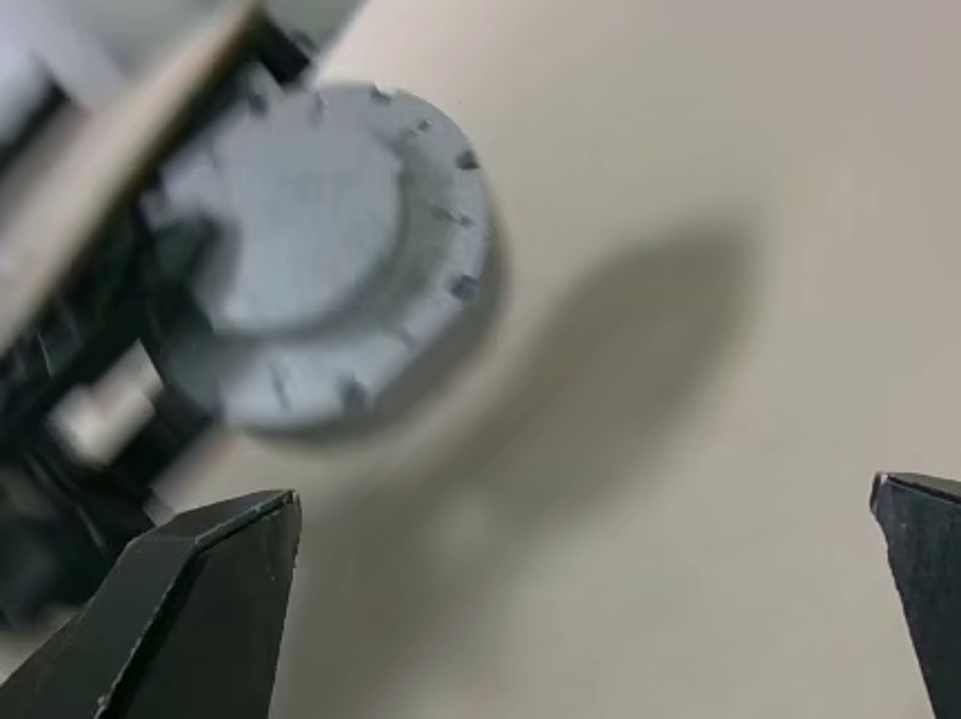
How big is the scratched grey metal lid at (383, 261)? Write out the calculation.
True span ≈ 5.3 cm
Endpoints: (214, 253), (485, 266)
Span in pixels = √((485 − 214)² + (266 − 253)²) = 271 px
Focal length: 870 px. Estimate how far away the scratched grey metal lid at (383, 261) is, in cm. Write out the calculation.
Distance = focal length × true span ÷ span in pixels = 870 × 5.3 ÷ 271 = 17.0 cm
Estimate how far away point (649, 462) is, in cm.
20.7
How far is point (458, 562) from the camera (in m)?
0.225
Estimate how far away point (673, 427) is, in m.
0.208
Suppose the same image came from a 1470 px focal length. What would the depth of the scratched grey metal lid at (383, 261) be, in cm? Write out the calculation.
Distance = focal length × true span ÷ span in pixels = 1470 × 5.3 ÷ 271 = 28.7 cm
